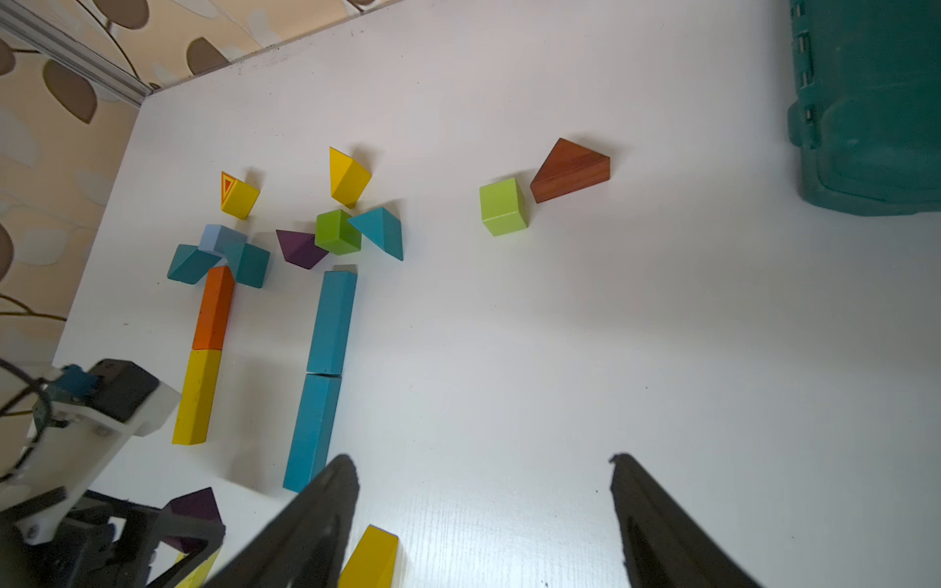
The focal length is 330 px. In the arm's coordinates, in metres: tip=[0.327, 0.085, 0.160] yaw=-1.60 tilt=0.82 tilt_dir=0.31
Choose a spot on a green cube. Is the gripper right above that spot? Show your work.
Green cube: pixel (501, 197)
Spot straight below the gripper: (552, 429)
Offset right in the picture ≈ -0.025 m
Offset up in the picture ≈ 0.160 m
Picture right, in the arm's axes = (cos(yaw), sin(yaw)) = (cos(-1.60), sin(-1.60)) = (-0.029, -1.000)
Picture up, in the arm's axes = (-sin(yaw), cos(yaw)) = (1.000, -0.029)
Move = offset right × picture right + offset up × picture up = -0.025 × (-0.029, -1.000) + 0.160 × (1.000, -0.029) = (0.161, 0.020) m
New position = tip + move = (0.327, 0.085) + (0.161, 0.020) = (0.488, 0.105) m
Distance to move = √(0.161² + 0.020²) = 0.162 m
Lined up (within 0.02 m)? 0.162 ≥ 0.02, so no
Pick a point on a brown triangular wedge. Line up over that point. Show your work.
Brown triangular wedge: pixel (576, 168)
Spot straight below the gripper: (552, 429)
Offset right in the picture ≈ 0.032 m
Offset up in the picture ≈ 0.171 m
Picture right, in the arm's axes = (cos(yaw), sin(yaw)) = (cos(-1.60), sin(-1.60)) = (-0.029, -1.000)
Picture up, in the arm's axes = (-sin(yaw), cos(yaw)) = (1.000, -0.029)
Move = offset right × picture right + offset up × picture up = 0.032 × (-0.029, -1.000) + 0.171 × (1.000, -0.029) = (0.170, -0.037) m
New position = tip + move = (0.327, 0.085) + (0.170, -0.037) = (0.497, 0.048) m
Distance to move = √(0.170² + (-0.037)²) = 0.174 m
Lined up before the move (within 0.02 m)? 0.174 ≥ 0.02, so no
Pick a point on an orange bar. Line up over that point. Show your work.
Orange bar: pixel (220, 282)
Spot straight below the gripper: (552, 429)
Offset right in the picture ≈ -0.363 m
Offset up in the picture ≈ 0.134 m
Picture right, in the arm's axes = (cos(yaw), sin(yaw)) = (cos(-1.60), sin(-1.60)) = (-0.029, -1.000)
Picture up, in the arm's axes = (-sin(yaw), cos(yaw)) = (1.000, -0.029)
Move = offset right × picture right + offset up × picture up = -0.363 × (-0.029, -1.000) + 0.134 × (1.000, -0.029) = (0.145, 0.359) m
New position = tip + move = (0.327, 0.085) + (0.145, 0.359) = (0.472, 0.444) m
Distance to move = √(0.145² + 0.359²) = 0.387 m
Lined up before the move (within 0.02 m)? 0.387 ≥ 0.02, so no
